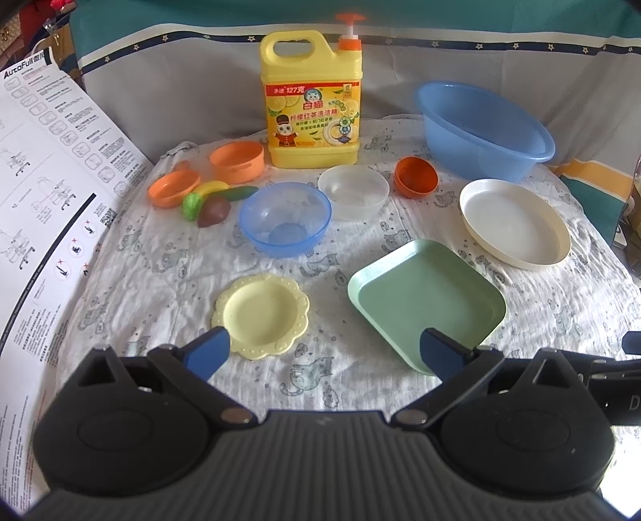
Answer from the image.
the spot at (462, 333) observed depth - 268 mm.
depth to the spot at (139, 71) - 459 mm.
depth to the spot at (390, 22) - 414 mm.
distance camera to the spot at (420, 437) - 53 mm.
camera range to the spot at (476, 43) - 411 mm.
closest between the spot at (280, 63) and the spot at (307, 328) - The spot at (307, 328).
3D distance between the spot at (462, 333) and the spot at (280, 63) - 410 mm.
